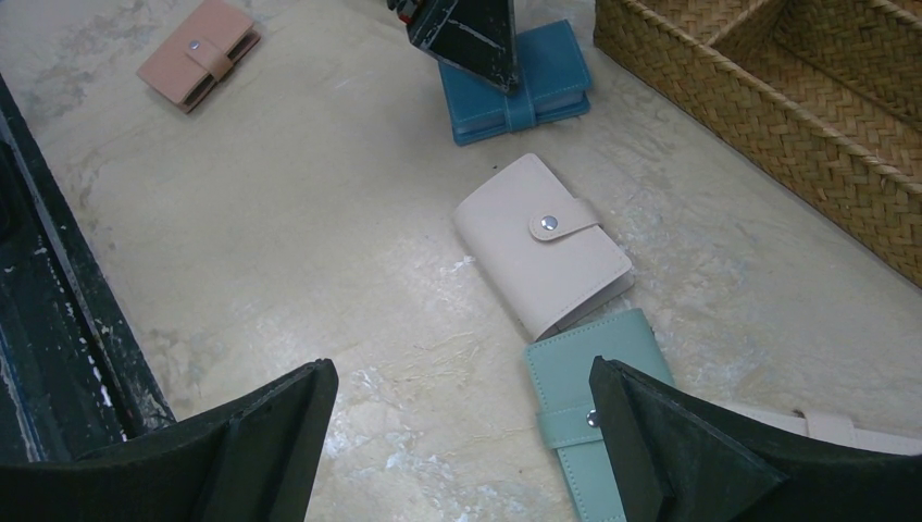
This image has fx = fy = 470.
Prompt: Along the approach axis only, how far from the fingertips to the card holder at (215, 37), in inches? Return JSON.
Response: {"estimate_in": 15.1}

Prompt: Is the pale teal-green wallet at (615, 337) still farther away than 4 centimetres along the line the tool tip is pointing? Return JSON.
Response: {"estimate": true}

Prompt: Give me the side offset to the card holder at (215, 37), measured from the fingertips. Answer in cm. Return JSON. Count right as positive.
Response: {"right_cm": -22.9}

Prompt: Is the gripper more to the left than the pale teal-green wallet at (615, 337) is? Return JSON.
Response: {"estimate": true}

